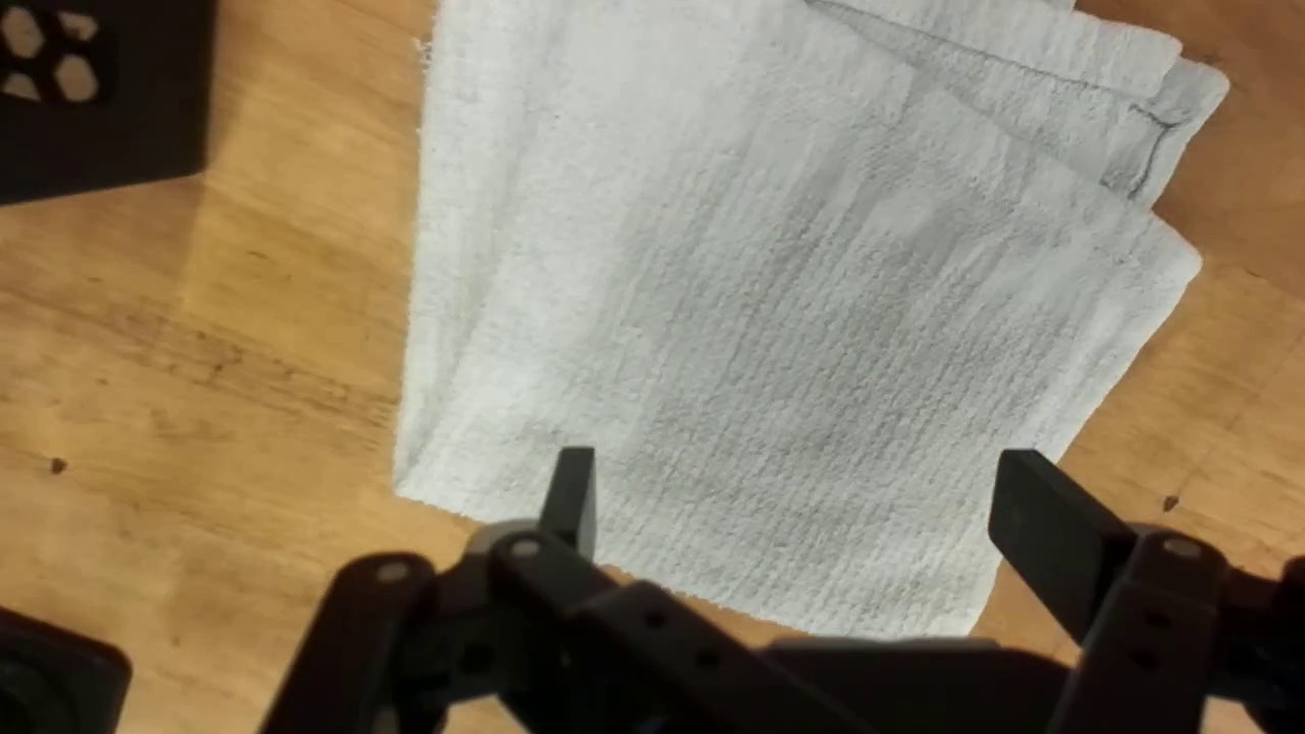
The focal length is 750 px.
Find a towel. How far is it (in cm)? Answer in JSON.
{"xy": [754, 297], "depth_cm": 24.5}
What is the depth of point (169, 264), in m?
0.241
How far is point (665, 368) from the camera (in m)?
0.253
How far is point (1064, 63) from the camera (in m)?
0.212
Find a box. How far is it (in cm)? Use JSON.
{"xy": [134, 126], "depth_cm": 19.7}
